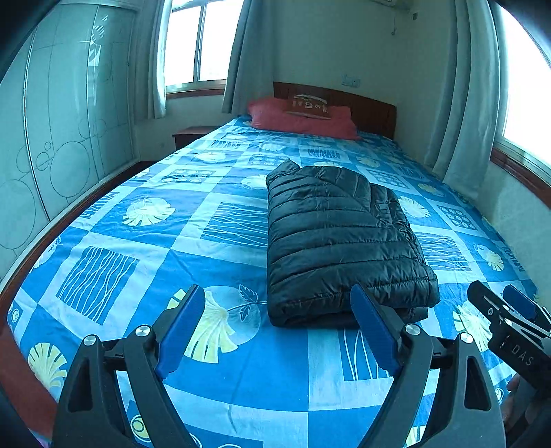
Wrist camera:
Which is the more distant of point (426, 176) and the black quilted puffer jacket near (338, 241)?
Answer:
Farther: point (426, 176)
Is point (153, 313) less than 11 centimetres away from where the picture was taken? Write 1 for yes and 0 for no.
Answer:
0
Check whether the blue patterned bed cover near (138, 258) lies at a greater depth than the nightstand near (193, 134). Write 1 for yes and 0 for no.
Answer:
0
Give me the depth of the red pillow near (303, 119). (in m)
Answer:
1.36 metres from the camera.
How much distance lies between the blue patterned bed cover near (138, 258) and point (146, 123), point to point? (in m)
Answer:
Roughly 2.27 metres in a straight line.
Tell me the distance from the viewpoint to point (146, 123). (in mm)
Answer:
Estimated at 1785 millimetres.
